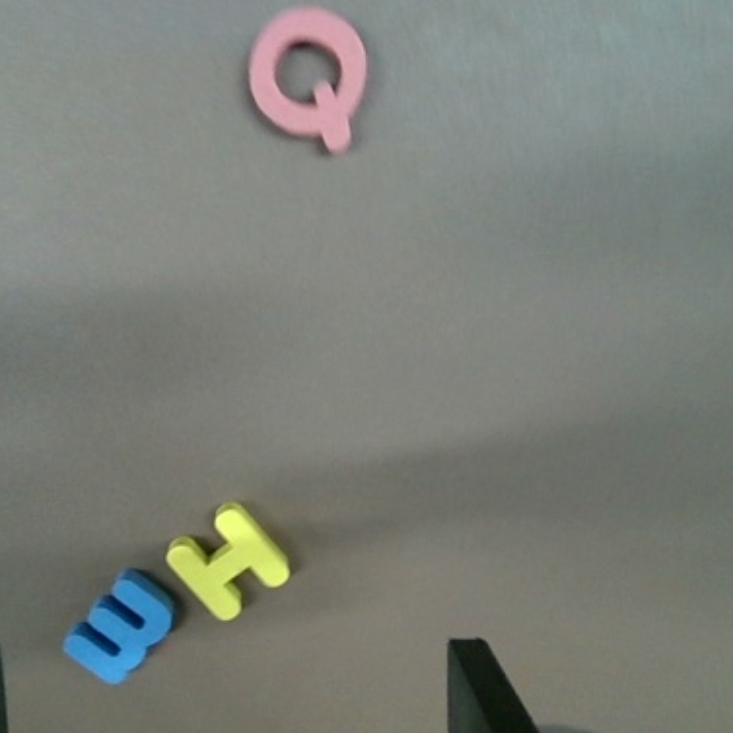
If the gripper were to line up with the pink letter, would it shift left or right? right
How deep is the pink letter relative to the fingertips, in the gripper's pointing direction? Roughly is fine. approx. 2 in
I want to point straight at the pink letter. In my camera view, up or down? up
